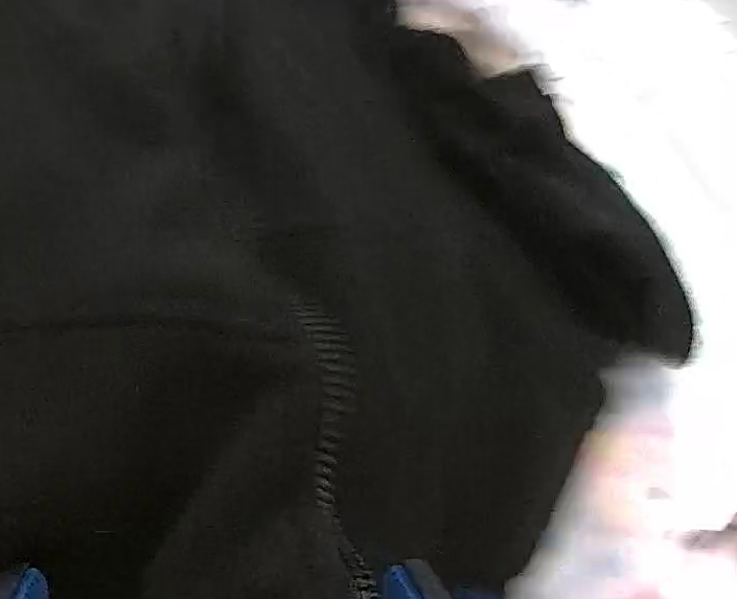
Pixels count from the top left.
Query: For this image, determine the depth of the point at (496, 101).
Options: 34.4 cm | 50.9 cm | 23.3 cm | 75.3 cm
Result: 34.4 cm
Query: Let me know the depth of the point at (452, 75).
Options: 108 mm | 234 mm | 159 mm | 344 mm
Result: 344 mm
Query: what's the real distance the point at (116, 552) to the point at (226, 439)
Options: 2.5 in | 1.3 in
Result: 1.3 in
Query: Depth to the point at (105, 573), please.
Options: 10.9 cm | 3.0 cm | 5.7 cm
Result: 10.9 cm
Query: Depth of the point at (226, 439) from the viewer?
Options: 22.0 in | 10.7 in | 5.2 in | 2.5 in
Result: 5.2 in
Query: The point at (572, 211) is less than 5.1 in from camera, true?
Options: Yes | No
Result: No
